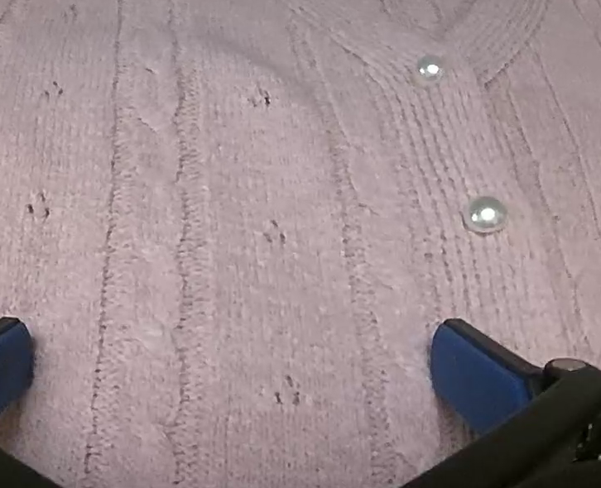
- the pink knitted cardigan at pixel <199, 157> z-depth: 192 mm.
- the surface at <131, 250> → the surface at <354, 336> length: 65 mm.
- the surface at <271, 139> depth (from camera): 200 mm.
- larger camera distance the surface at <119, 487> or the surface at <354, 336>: The surface at <354, 336>.
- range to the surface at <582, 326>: 175 mm.
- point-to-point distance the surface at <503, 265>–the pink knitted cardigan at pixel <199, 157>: 100 mm.
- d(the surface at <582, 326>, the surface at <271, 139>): 116 mm.
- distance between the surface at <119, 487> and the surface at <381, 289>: 87 mm.
